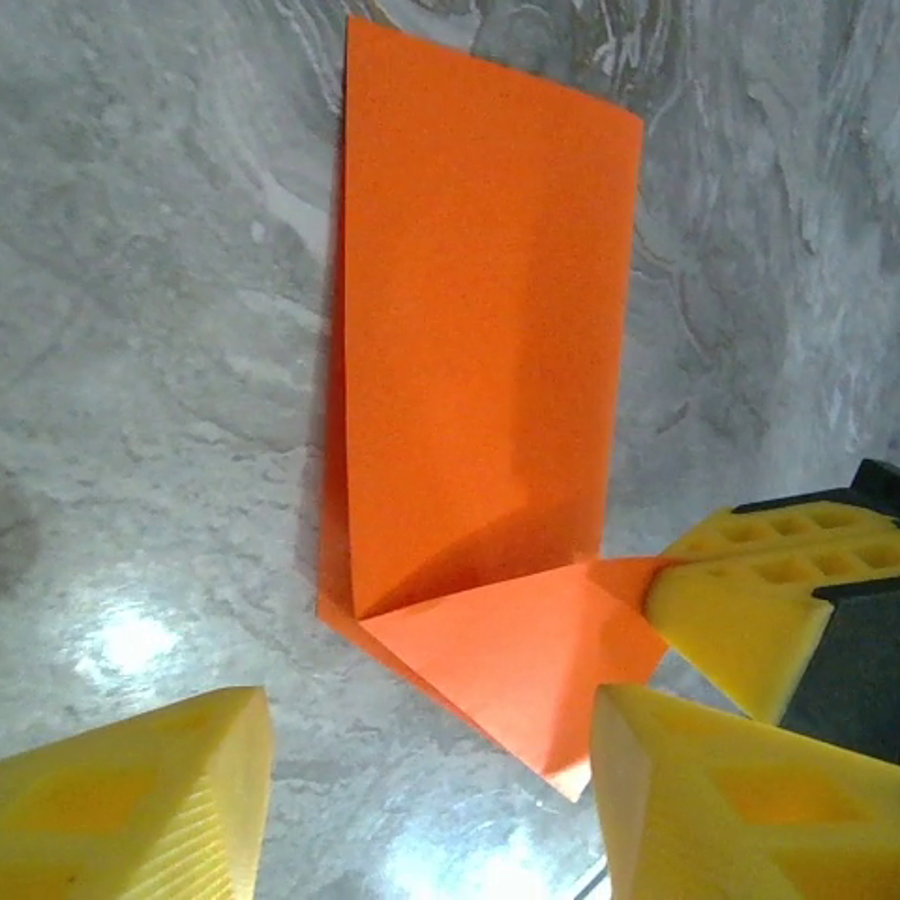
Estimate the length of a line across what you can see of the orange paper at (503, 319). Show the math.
True span ≈ 15.0 cm
Edge pixels: (486, 734), (514, 72)
Span in the image = √((514 - 486)² + (734 - 72)²) = 663 px
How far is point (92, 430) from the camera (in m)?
0.098
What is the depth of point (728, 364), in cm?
27.2
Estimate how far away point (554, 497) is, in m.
0.193
